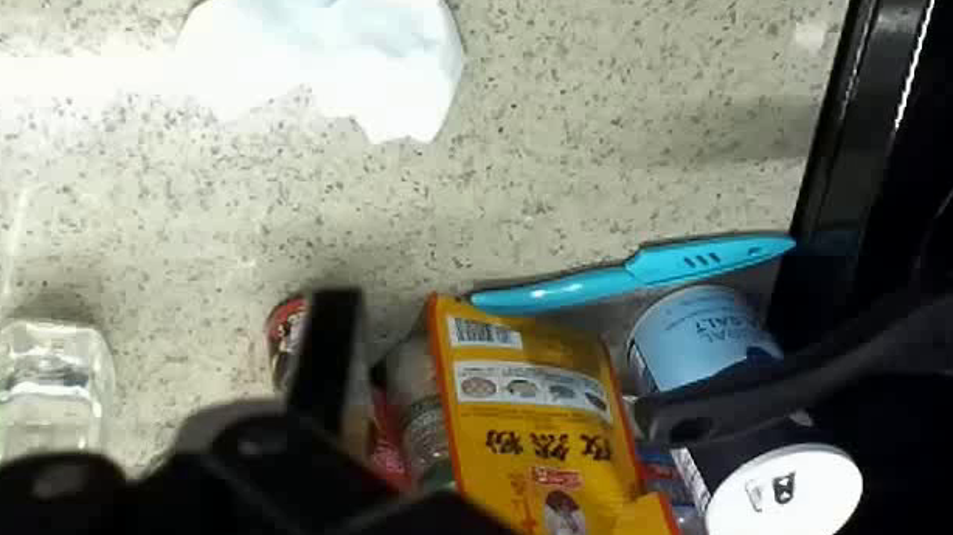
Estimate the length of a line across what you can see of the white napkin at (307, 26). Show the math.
Actual span ≈ 12.4 cm
Opposite edges: (183, 28), (453, 24)
Span in the image = √((453 - 183)² + (28 - 24)²) = 270 px
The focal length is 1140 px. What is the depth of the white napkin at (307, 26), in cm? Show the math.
Distance from the camera = focal length × actual span / span in the image = 1140 × 12.4 / 270 = 52.4 cm
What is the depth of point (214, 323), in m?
0.62
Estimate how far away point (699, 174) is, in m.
0.63
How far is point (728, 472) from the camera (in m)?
0.56
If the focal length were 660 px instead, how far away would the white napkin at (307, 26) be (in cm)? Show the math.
Distance from the camera = focal length × actual span / span in the image = 660 × 12.4 / 270 = 30.3 cm
